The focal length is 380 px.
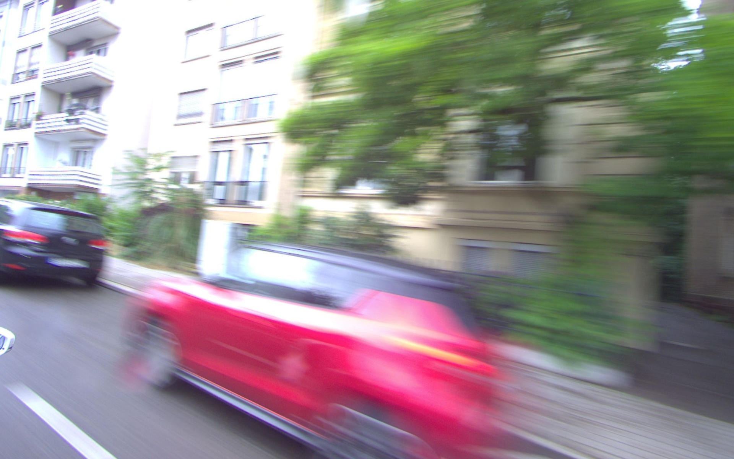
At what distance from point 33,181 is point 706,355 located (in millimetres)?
28909

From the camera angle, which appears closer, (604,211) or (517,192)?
(604,211)

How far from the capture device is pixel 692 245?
19594 millimetres

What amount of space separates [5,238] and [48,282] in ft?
4.22

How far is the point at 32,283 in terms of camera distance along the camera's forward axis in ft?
23.1

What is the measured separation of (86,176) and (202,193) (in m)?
12.0

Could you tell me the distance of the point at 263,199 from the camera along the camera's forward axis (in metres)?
12.8

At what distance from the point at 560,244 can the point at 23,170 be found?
90.7ft

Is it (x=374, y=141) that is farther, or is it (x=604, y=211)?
(x=604, y=211)

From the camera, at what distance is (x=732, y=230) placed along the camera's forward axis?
1412cm

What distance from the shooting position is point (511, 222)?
8.42 m

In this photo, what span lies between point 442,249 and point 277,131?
4.87m

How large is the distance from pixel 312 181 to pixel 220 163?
9641mm

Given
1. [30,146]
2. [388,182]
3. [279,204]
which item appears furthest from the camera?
[30,146]

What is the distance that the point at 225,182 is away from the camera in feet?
43.9

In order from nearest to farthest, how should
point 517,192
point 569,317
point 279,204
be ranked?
point 569,317, point 517,192, point 279,204

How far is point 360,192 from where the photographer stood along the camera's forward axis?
12133 mm

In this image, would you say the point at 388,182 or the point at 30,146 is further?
the point at 30,146

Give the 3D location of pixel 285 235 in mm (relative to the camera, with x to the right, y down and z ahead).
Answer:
(-2216, -98, 10076)

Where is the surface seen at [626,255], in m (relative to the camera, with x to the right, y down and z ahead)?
(5.71, 0.34, 8.34)

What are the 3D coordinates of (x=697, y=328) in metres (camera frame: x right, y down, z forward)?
(10.08, 2.63, 11.56)

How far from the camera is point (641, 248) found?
821cm

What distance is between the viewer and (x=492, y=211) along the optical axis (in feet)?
28.8
